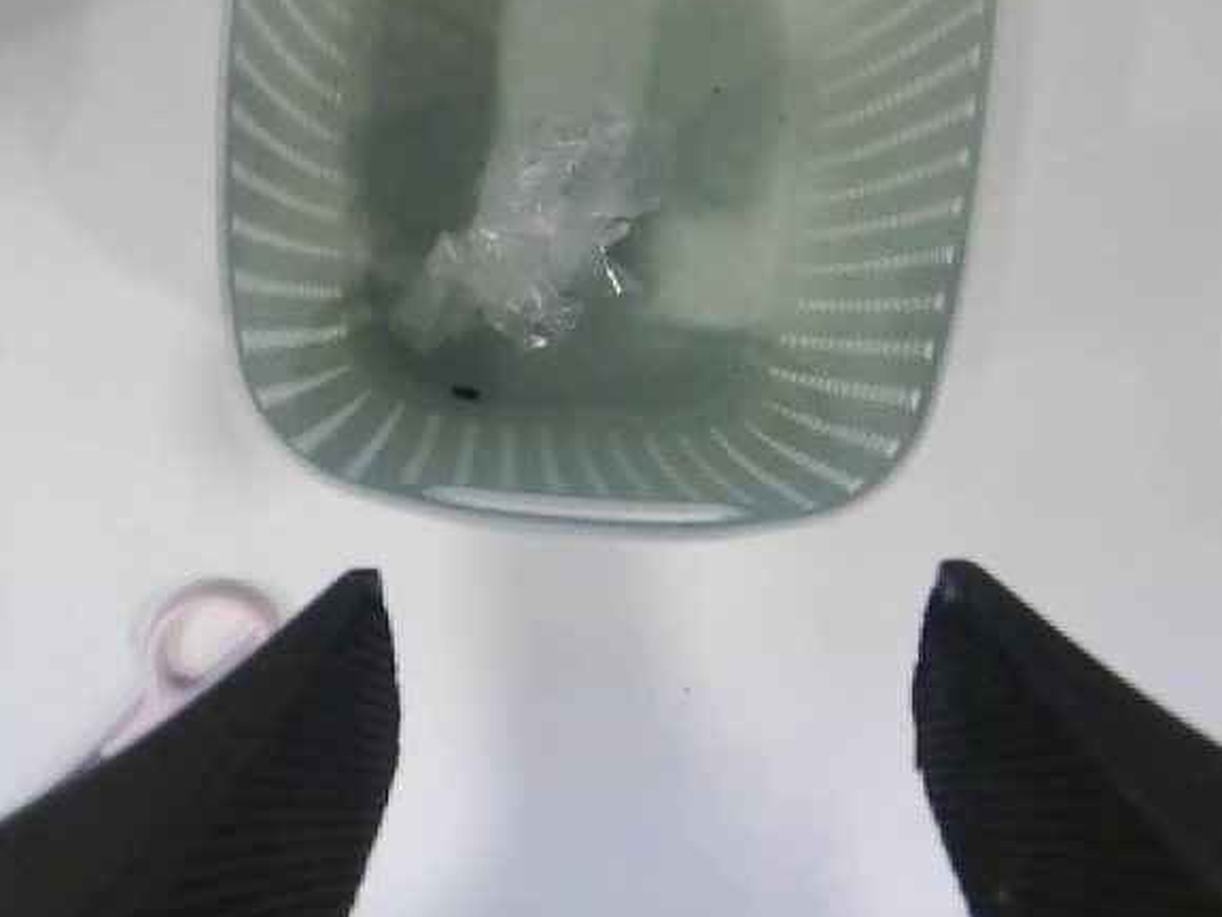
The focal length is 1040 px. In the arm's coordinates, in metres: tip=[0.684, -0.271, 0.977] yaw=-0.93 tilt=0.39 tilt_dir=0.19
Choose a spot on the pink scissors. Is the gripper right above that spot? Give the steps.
Pink scissors: pixel (183, 650)
Where the gripper would land: (538, 429)
Error right in the picture ≈ -0.094 m
Error up in the picture ≈ -0.059 m
Picture right, in the arm's axes = (cos(yaw), sin(yaw)) = (cos(-0.93), sin(-0.93)) = (0.598, -0.802)
Picture up, in the arm's axes = (-sin(yaw), cos(yaw)) = (0.802, 0.598)
Move = error right × picture right + error up × picture up = -0.094 × (0.598, -0.802) + (-0.059) × (0.802, 0.598) = (-0.104, 0.040) m
New position = tip + move = (0.684, -0.271) + (-0.104, 0.040) = (0.580, -0.231) m
Length of the move = √((-0.104)² + 0.040²) = 0.111 m
Lined up (within 0.02 m)? 0.111 ≥ 0.02, so no
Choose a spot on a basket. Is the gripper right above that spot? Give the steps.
Basket: pixel (599, 504)
Where the gripper would land: (538, 429)
Error right in the picture ≈ 0.009 m
Error up in the picture ≈ -0.011 m
Picture right, in the arm's axes = (cos(yaw), sin(yaw)) = (cos(-0.93), sin(-0.93)) = (0.598, -0.802)
Picture up, in the arm's axes = (-sin(yaw), cos(yaw)) = (0.802, 0.598)
Move = error right × picture right + error up × picture up = 0.009 × (0.598, -0.802) + (-0.011) × (0.802, 0.598) = (-0.003, -0.014) m
New position = tip + move = (0.684, -0.271) + (-0.003, -0.014) = (0.681, -0.285) m
Length of the move = √((-0.003)² + (-0.014)²) = 0.014 m
Lined up (within 0.02 m)? 0.014 < 0.02, so yes
